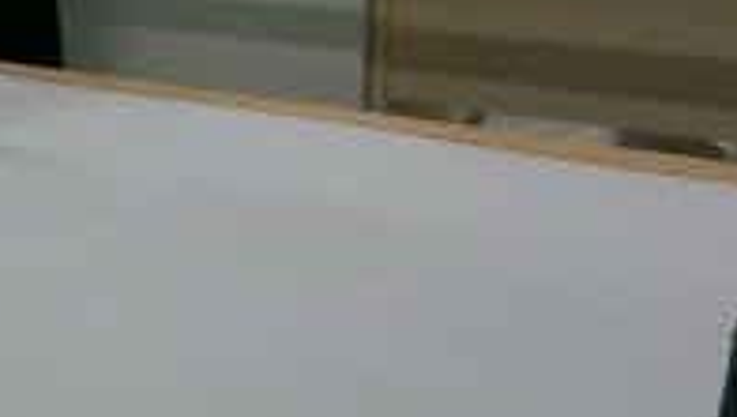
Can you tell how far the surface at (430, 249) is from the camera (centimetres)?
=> 33.8 centimeters.
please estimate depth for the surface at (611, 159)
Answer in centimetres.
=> 44.0 centimeters.
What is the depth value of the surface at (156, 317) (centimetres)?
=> 27.9 centimeters.
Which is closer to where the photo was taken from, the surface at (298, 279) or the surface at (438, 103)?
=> The surface at (298, 279).
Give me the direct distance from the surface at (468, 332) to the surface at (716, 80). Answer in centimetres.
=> 127.5 centimeters.
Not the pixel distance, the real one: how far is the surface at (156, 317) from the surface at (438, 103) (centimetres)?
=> 137.0 centimeters.
